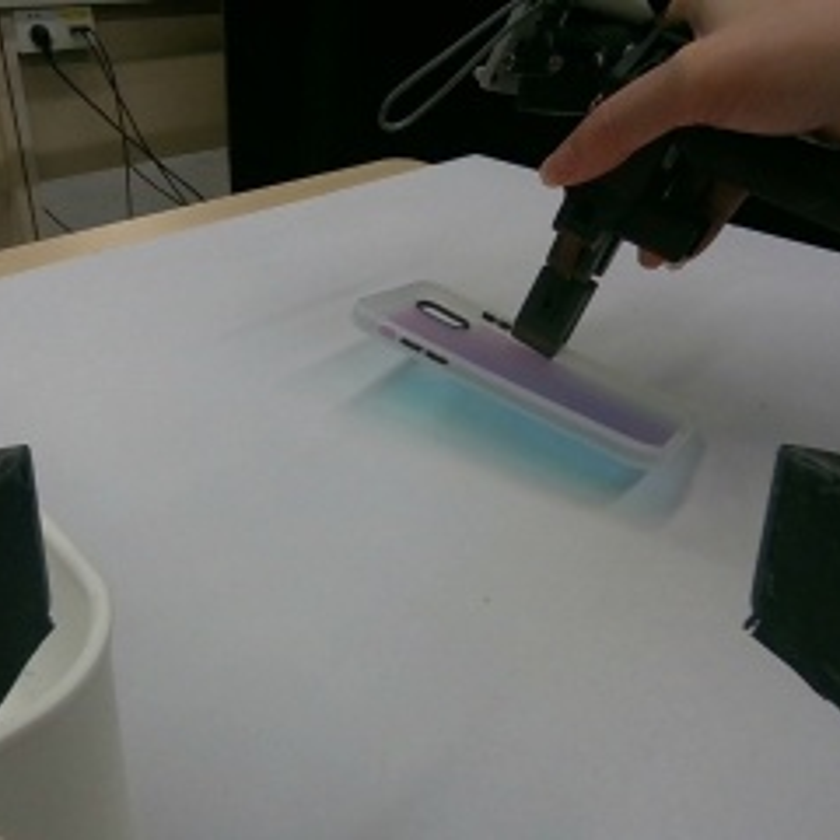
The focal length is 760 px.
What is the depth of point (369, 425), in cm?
34.2
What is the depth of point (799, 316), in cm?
45.5
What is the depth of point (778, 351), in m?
0.42
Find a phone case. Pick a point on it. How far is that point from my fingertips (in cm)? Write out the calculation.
Where the fingertips would meet: at (402, 470), depth: about 11.4 cm
Phone case: at (418, 316), depth: about 35.5 cm
Ahead = object depth - fingertip depth = 35.5 - 11.4 = 24.1 cm
Right of the fingertips: about 2.8 cm
Down from the fingertips: about -5.6 cm
Distance = sqrt(ahead^2 + right^2 + down^2) = sqrt(24.1^2 + 2.8^2 + (-5.6)^2) = 24.9 cm
